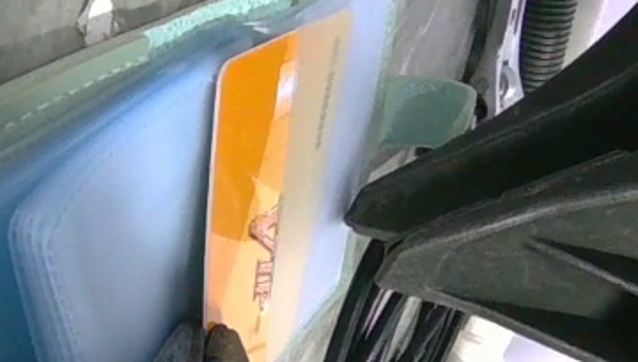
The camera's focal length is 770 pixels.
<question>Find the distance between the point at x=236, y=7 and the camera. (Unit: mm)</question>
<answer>about 135mm</answer>
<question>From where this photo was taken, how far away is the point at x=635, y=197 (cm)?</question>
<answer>about 18cm</answer>
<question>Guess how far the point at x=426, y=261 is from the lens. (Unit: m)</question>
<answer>about 0.19m</answer>
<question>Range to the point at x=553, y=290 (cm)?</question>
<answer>about 20cm</answer>
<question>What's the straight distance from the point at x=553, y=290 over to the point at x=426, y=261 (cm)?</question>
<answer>about 4cm</answer>
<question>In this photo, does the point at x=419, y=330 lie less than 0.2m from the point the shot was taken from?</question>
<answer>no</answer>
